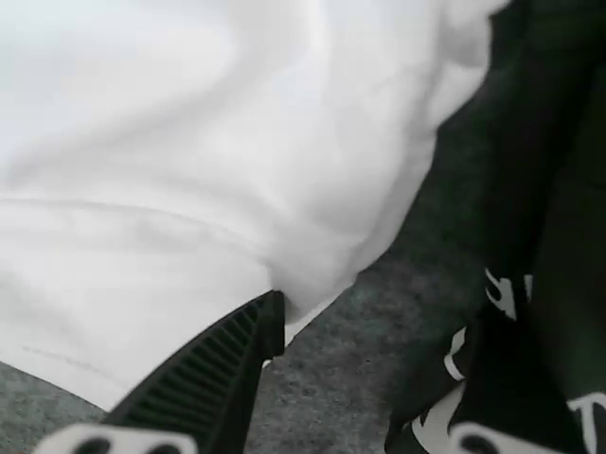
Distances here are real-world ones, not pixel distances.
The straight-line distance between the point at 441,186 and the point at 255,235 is 5.1 cm.
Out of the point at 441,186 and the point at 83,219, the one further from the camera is the point at 83,219.
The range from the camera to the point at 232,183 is 11.2 cm.
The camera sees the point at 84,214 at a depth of 12.4 cm.
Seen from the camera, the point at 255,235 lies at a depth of 12.0 cm.
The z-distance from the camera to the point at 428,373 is 13.3 cm.
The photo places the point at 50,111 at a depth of 10.7 cm.
